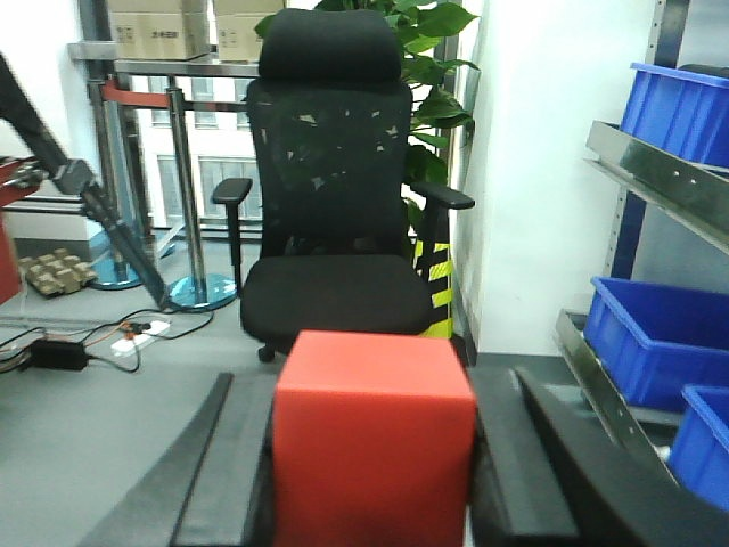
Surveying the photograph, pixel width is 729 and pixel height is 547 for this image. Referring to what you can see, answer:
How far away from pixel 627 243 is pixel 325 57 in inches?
38.94

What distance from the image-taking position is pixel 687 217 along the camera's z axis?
1.024m

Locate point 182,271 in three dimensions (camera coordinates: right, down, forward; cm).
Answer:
(-88.2, 8.9, 273.5)

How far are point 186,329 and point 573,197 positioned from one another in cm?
149.2

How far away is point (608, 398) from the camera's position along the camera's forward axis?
1356 mm

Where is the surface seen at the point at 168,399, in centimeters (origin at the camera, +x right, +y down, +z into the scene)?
(-62.5, 46.4, 179.7)

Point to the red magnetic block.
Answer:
(374,439)

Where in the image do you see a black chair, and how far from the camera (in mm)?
(330, 217), 1791 mm

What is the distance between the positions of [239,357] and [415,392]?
2025mm

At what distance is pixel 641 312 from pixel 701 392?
1.350 ft

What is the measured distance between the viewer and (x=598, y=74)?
1.526 metres

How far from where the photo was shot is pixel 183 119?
2.152m

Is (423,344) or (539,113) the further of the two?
(539,113)

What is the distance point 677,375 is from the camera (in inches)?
47.40

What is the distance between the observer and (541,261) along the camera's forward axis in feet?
5.718

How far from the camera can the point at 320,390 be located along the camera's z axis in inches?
3.36

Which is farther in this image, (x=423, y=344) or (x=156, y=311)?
(x=156, y=311)

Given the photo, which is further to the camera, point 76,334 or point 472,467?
point 76,334

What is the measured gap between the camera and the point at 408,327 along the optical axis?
4.562 feet
